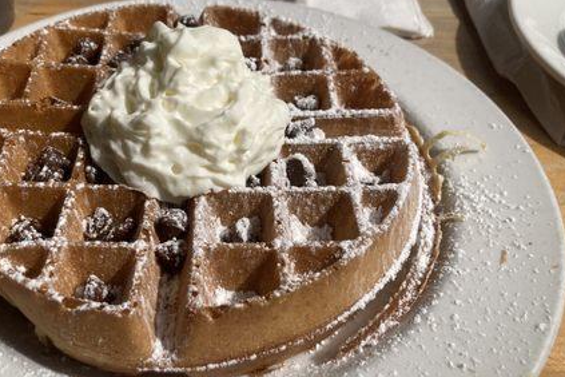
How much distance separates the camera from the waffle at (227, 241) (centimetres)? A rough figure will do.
About 37 centimeters
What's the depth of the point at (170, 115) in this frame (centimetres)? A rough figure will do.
About 37 centimeters
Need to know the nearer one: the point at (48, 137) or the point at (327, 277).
The point at (327, 277)
